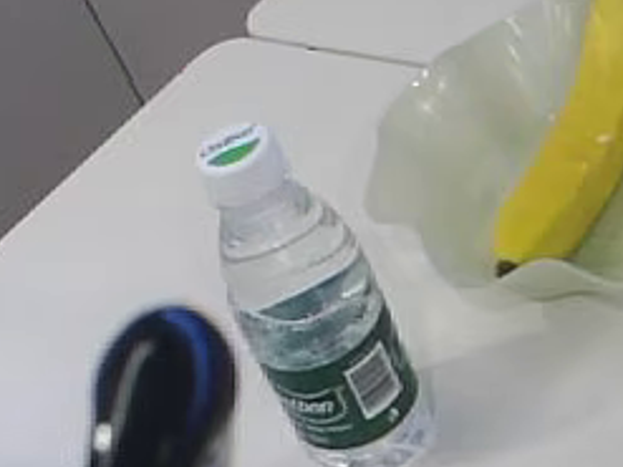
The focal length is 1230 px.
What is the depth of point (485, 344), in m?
0.59
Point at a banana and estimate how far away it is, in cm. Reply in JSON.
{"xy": [586, 150], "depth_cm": 60.1}
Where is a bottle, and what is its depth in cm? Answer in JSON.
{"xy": [306, 299], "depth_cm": 49.6}
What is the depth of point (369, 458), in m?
0.55
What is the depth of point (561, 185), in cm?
58.4
